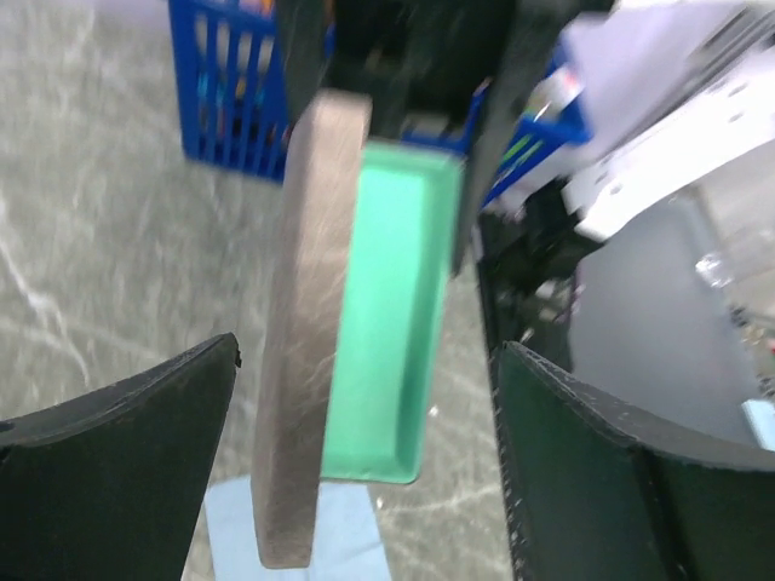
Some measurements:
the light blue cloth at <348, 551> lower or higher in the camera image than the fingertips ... lower
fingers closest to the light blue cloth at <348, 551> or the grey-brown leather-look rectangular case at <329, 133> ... grey-brown leather-look rectangular case
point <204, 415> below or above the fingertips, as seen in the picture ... below
